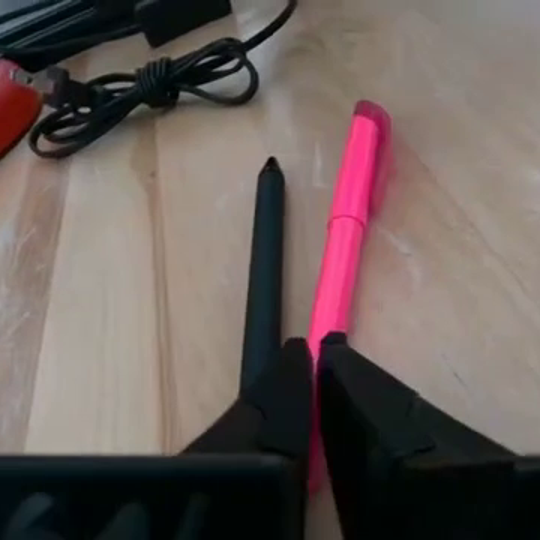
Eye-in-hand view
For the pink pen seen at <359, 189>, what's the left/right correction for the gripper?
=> 0.019 meters right.
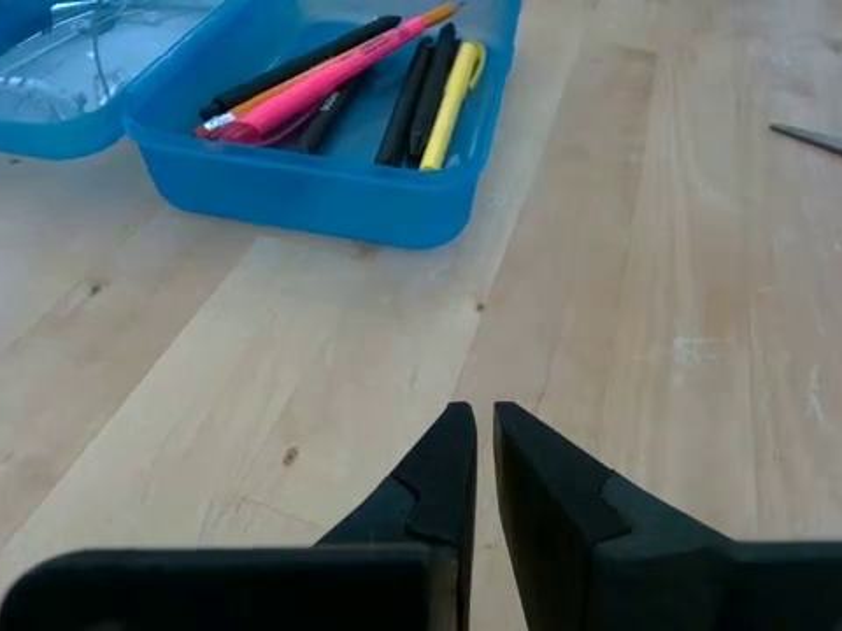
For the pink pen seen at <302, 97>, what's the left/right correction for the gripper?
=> 0.066 meters left.
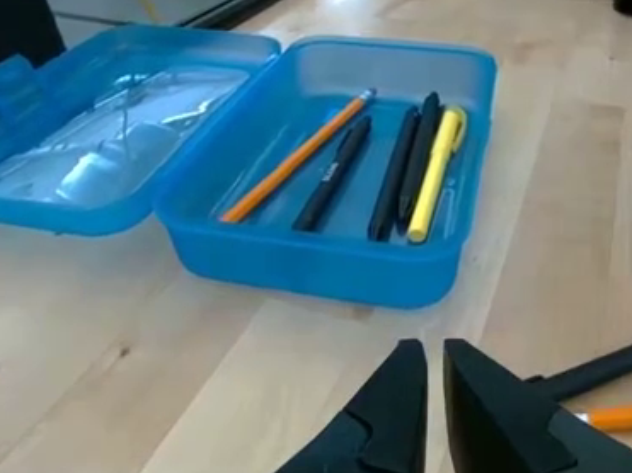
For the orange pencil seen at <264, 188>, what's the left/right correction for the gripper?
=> 0.069 meters left.
